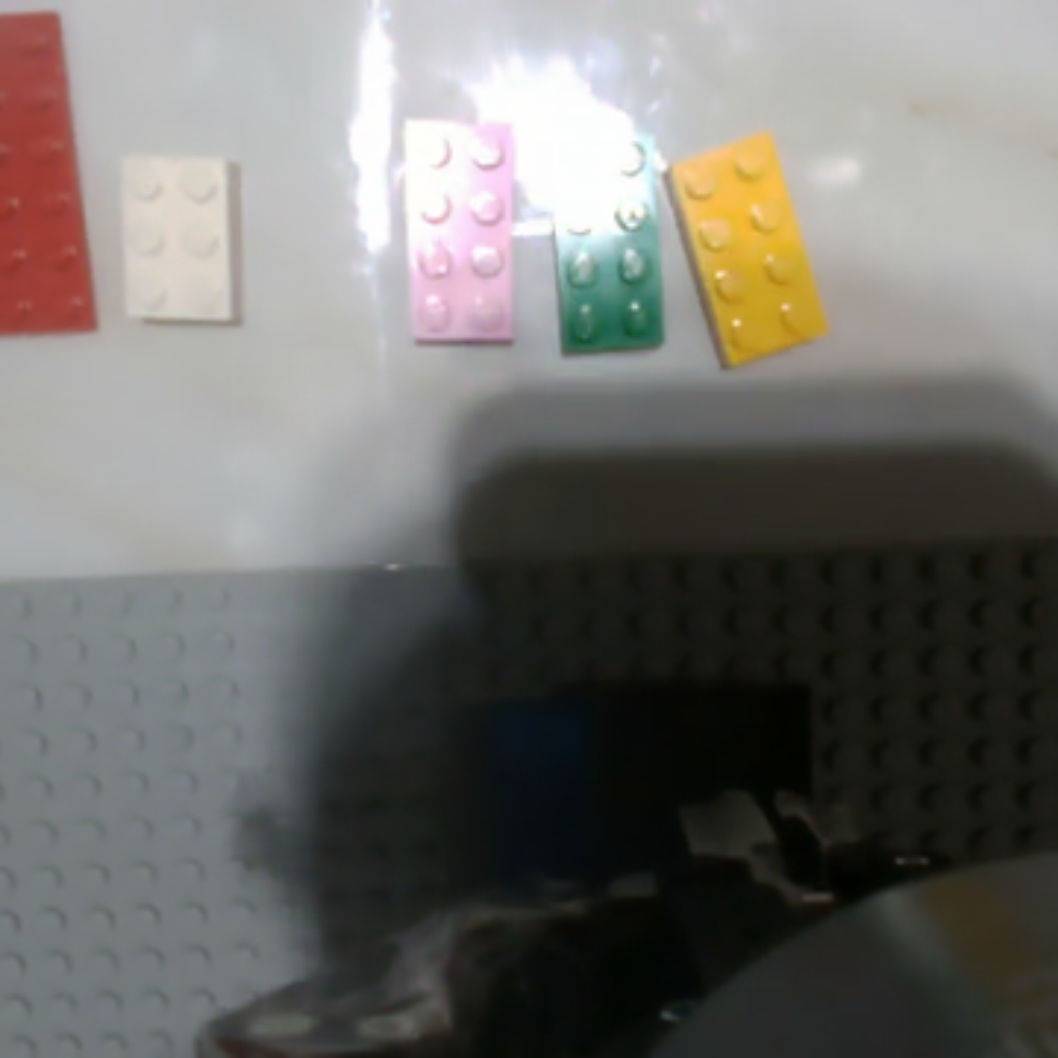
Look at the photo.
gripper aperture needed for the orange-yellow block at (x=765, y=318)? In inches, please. 0.6 inches
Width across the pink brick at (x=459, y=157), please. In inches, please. 0.6 inches
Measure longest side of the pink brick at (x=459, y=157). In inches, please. 1.3 inches
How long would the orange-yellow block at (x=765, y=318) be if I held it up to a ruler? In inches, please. 1.3 inches
